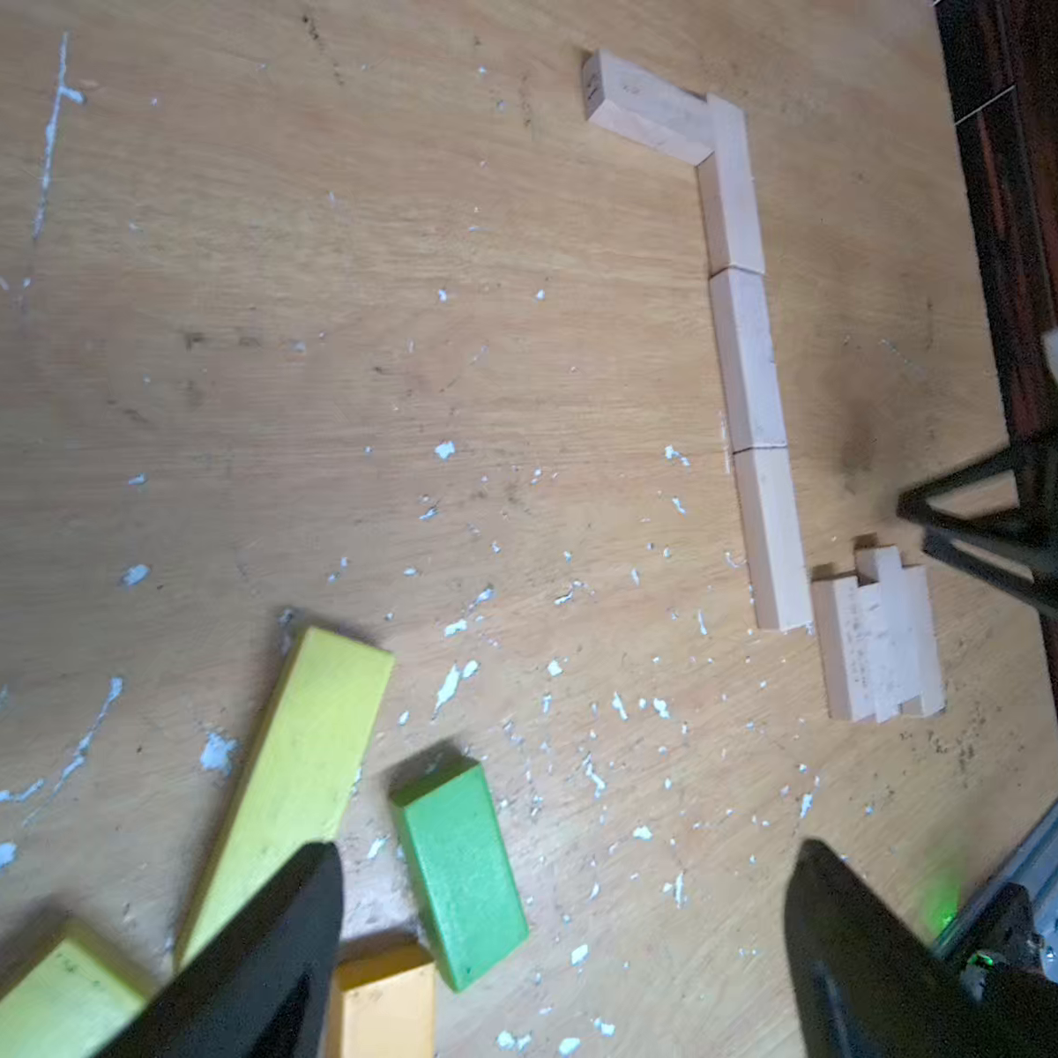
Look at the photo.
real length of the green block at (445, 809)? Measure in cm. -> It's about 6 centimeters long.
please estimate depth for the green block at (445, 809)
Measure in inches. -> About 8 inches from the camera.
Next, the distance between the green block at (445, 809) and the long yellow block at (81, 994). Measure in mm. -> 96 millimeters or so.
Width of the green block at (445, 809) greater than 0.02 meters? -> yes
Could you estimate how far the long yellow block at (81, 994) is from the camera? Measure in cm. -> The long yellow block at (81, 994) sits about 14 centimeters away.
